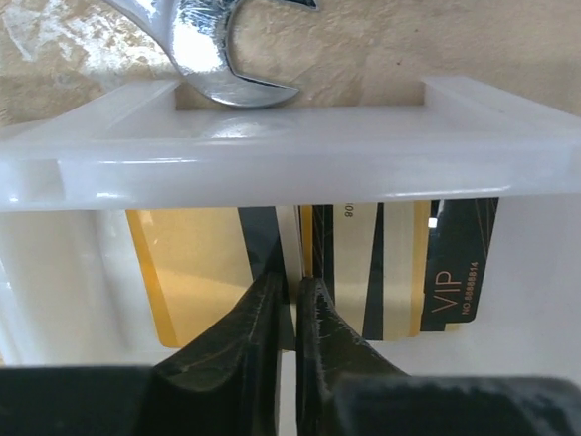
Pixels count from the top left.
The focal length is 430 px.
Measure how much further back the point at 22,335 is relative to the point at 433,185.
Answer:
approximately 2 inches
The point at 276,282 nearer to the lens than the point at 481,394? Yes or no?
Answer:
no
Camera-wise, the point at 269,357 or the point at 128,89, which is closer?
Answer:
the point at 269,357
